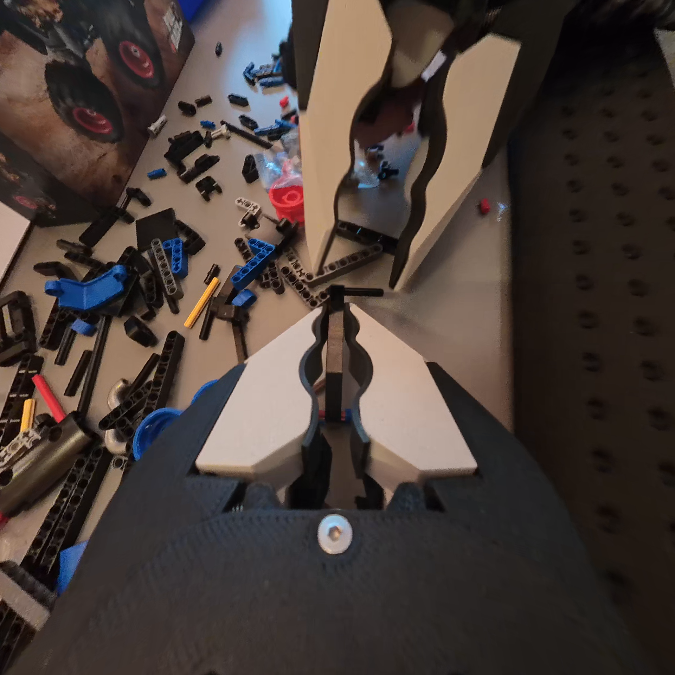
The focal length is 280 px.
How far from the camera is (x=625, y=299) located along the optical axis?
14.1cm

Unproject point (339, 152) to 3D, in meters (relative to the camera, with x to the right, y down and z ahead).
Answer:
(0.001, -0.075, 0.115)

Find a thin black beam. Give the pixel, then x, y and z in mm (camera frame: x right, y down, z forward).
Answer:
(335, 351), at (-1, 7, 136)

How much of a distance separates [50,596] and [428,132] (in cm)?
28.1

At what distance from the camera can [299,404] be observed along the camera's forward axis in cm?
7.9

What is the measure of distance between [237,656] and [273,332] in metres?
0.155

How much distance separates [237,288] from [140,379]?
0.272ft

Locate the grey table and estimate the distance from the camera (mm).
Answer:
(449, 321), 170 mm

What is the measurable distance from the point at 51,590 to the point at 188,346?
5.39 inches

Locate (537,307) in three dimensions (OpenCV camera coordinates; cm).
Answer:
(10.6, -1.6, 15.1)

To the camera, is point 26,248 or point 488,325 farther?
point 26,248

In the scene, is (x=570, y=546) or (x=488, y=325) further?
(x=488, y=325)

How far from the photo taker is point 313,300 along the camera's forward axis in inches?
7.07

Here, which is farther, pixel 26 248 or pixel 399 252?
pixel 26 248

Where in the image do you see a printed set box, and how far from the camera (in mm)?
[84,95], 213 mm

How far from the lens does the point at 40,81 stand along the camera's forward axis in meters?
0.188

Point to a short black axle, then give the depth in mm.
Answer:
(360, 291), 173 mm

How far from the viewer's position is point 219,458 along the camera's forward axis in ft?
0.214

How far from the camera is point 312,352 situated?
0.101 metres

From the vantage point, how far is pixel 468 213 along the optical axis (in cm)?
19.5

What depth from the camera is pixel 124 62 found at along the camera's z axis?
24.3 cm
